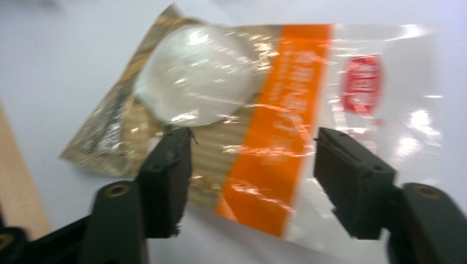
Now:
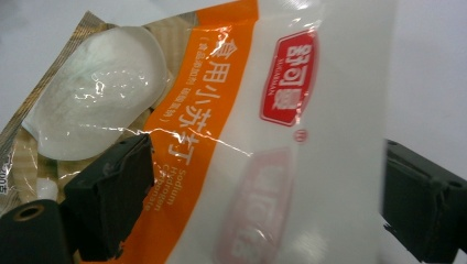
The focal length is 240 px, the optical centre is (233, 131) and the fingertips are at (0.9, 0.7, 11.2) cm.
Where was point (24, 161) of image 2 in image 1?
[134, 123]
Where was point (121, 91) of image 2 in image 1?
[227, 76]
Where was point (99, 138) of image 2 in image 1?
[216, 109]
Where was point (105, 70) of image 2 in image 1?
[208, 58]
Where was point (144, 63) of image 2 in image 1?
[240, 58]
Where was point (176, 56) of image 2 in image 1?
[265, 57]
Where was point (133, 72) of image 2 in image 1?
[233, 63]
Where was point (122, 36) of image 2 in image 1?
[215, 34]
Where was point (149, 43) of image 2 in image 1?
[239, 43]
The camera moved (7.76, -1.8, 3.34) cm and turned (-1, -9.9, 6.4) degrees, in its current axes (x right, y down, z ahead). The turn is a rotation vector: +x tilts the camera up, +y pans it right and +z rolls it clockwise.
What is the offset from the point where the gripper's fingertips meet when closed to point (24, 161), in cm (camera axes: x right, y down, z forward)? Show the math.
Same point in image 1: (134, 123)
Lens distortion: small
Corrected for the turn = (134, 123) rotated by (1, 9.9, -6.4) degrees = (179, 128)
Disparity in x = 179 − 24 = 155 px
Pixels from centre = 179 − 233 = -54 px
Depth = (focal length × move right − pixels from centre × move ahead) / disparity = (240 × 7.76 − (-54) × 3.34) / 155 = (1862.4 − (-180.36)) / 155 = 2042.76 / 155 = 13.2 cm
Right of the camera = (x − centre x) × depth / focal length = (24 − 233) × 13.2 / 240 = -11.5 cm
Down from the camera = (y − centre y) × depth / focal length = (161 − 131) × 13.2 / 240 = 1.6 cm
Offset = (right, down, depth) − fingertips = (-11.5, 1.6, 13.2) − (0.9, 0.7, 11.2) = (-12.4, 0.9, 2.0) cm
Would closing now pinch that exact spot? no
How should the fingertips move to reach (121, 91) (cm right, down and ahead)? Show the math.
Same point in image 1: (227, 76)
Lens distortion: small
Corrected for the turn = (227, 76) rotated by (1, 9.9, -6.4) degrees = (262, 70)
Disparity in x = 262 − 121 = 141 px
Pixels from centre = 262 − 233 = 29 px
Depth = (focal length × move right − pixels from centre × move ahead) / disparity = (240 × 7.76 − 29 × 3.34) / 141 = (1862.4 − 96.86) / 141 = 1765.54 / 141 = 12.5 cm
Right of the camera = (x − centre x) × depth / focal length = (121 − 233) × 12.5 / 240 = -5.8 cm
Down from the camera = (y − centre y) × depth / focal length = (91 − 131) × 12.5 / 240 = -2.1 cm
Offset = (right, down, depth) − fingertips = (-5.8, -2.1, 12.5) − (0.9, 0.7, 11.2) = (-6.7, -2.8, 1.3) cm
Would closing now pinch that exact spot? no
